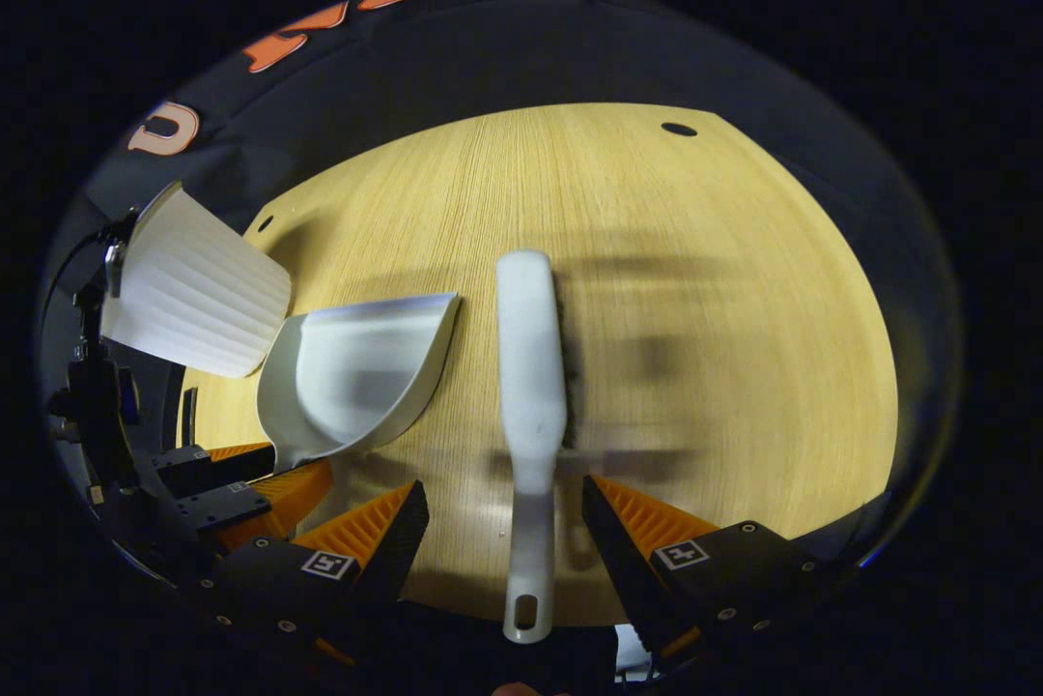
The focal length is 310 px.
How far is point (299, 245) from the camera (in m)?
0.367
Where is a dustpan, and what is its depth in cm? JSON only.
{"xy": [354, 377], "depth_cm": 24.9}
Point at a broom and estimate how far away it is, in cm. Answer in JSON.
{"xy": [530, 387], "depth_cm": 15.9}
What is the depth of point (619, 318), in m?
0.198
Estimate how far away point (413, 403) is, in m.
0.201
